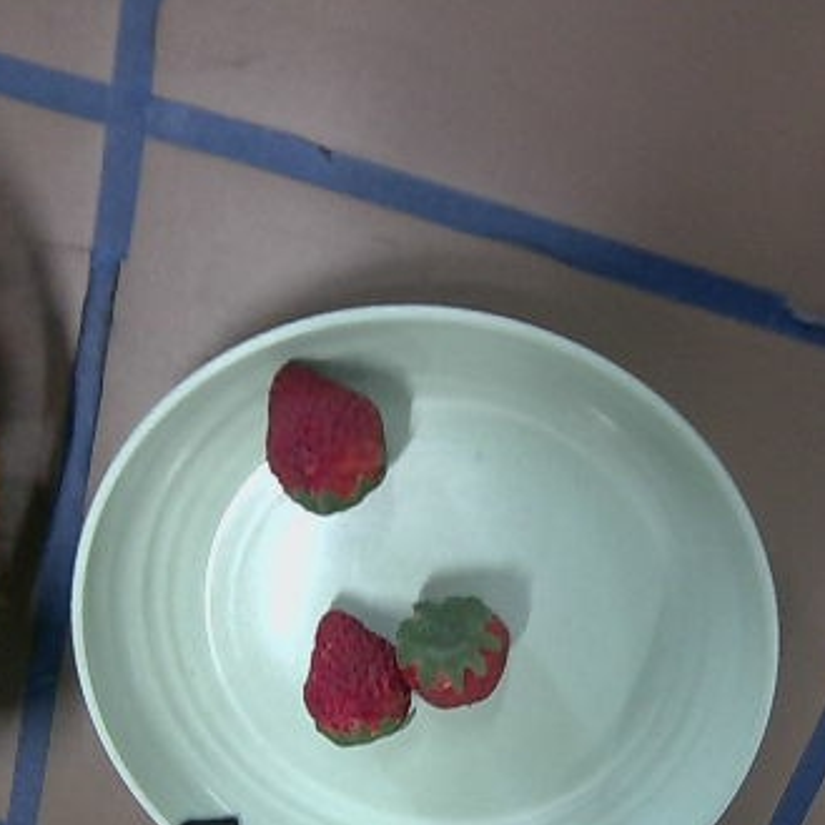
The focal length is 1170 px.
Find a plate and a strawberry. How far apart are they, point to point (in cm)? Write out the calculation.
Plate: pixel (545, 490), depth ≈ 32.5 cm
Strawberry: pixel (327, 432), depth ≈ 29.8 cm
Gap across the image ≈ 5.8 cm
Depth gap = 32.5 - 29.8 = 2.7 cm
Distance = √(gap across the image² + depth gap²) = √(5.8² + 2.7²) = 6.4 cm
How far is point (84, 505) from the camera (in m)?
0.342
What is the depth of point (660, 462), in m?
0.310
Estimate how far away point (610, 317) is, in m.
0.311
